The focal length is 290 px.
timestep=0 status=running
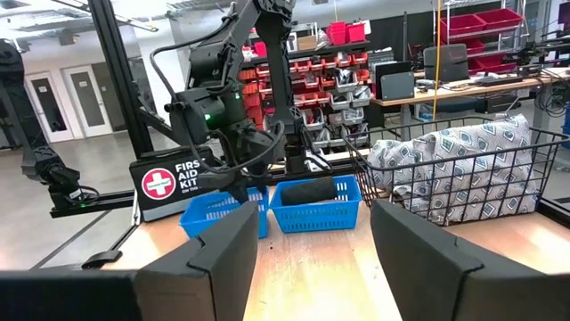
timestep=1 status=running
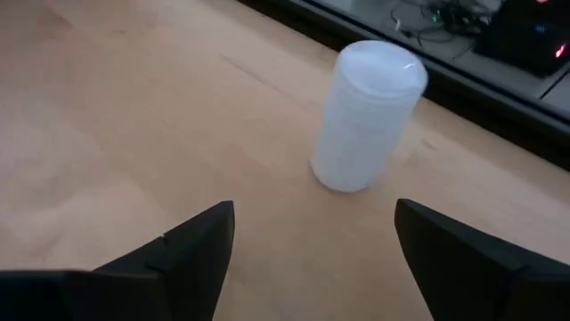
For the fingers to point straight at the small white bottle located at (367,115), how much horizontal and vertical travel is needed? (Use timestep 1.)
2 cm right, 4 cm up

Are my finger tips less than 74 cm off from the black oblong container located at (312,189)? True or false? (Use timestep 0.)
True

